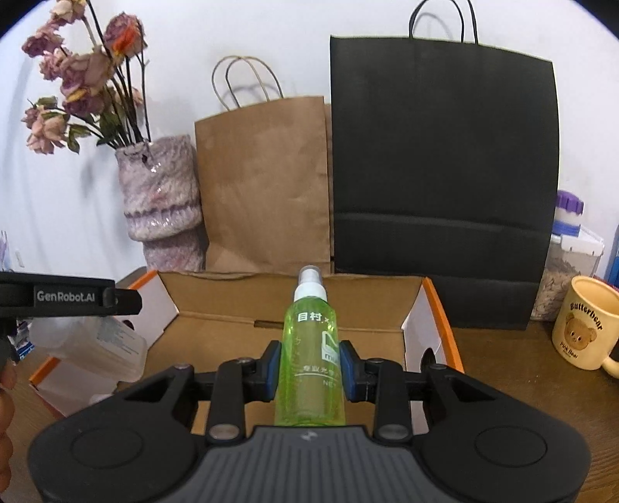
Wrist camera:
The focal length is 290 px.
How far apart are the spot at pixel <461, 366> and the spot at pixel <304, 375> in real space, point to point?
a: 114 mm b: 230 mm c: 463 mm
a: 114 mm
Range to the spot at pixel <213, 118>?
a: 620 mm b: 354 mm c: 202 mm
b: 354 mm
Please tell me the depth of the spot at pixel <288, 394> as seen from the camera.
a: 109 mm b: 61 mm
a: 109 mm
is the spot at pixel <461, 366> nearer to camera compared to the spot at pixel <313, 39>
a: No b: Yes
b: Yes
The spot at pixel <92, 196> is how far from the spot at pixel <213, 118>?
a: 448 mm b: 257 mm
a: 448 mm
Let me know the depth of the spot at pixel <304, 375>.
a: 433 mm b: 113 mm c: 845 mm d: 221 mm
b: 113 mm
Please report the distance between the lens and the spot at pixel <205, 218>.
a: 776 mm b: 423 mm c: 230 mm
b: 423 mm
